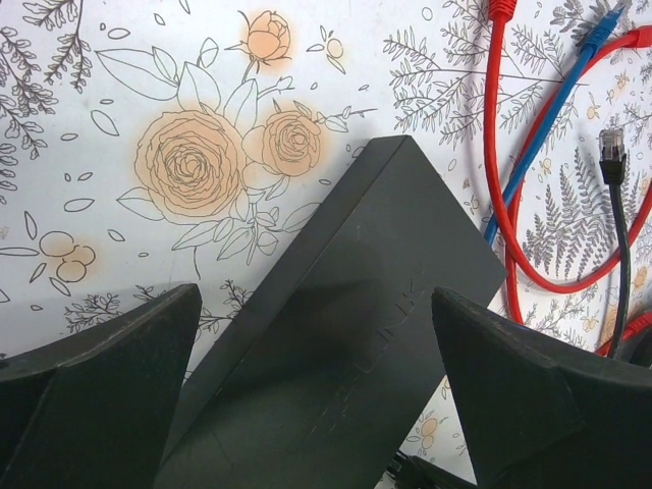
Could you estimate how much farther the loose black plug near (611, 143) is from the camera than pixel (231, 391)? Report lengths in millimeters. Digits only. 127
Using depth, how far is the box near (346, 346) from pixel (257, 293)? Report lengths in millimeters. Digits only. 42
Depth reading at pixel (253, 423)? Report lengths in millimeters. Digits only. 146
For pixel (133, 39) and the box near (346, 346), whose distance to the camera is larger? box near (346, 346)
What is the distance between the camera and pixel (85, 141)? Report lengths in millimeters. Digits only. 127
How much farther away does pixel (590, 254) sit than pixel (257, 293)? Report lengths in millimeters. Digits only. 134
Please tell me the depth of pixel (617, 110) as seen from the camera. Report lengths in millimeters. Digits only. 282
